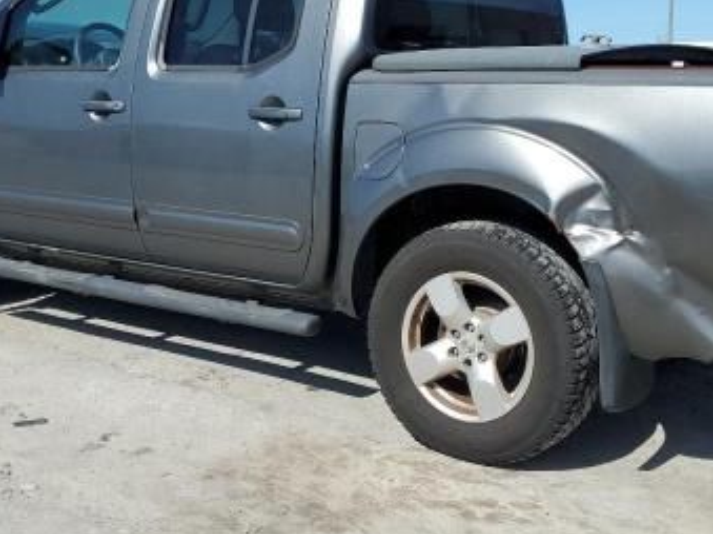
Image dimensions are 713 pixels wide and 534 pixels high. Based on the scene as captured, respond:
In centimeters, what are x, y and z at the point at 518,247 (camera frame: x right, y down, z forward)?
(52, -6, 356)

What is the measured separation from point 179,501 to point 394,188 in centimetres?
125

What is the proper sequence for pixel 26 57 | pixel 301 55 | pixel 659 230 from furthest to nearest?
pixel 26 57 > pixel 301 55 > pixel 659 230

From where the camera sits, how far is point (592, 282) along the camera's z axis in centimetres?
342

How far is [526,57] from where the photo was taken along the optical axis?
359 cm

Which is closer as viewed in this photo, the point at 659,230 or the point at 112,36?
the point at 659,230

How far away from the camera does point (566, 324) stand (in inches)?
136

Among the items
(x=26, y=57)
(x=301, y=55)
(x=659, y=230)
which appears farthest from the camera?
(x=26, y=57)

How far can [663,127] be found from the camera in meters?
3.23

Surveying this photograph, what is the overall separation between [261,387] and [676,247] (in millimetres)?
1951

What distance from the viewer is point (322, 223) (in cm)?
408

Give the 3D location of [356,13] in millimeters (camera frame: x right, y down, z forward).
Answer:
(0, -919, 4020)

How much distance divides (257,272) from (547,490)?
1.44m

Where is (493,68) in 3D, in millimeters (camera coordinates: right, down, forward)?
(452, -657, 3661)

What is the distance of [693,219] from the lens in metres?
3.24

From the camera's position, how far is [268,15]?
429 centimetres

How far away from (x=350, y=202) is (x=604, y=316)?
1.03m

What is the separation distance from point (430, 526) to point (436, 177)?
113cm

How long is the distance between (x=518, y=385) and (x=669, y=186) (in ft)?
2.78

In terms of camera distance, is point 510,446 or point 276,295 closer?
point 510,446

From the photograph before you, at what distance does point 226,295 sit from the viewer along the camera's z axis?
462 centimetres

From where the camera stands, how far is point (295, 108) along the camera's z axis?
13.4 feet

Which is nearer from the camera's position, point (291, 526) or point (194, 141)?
point (291, 526)
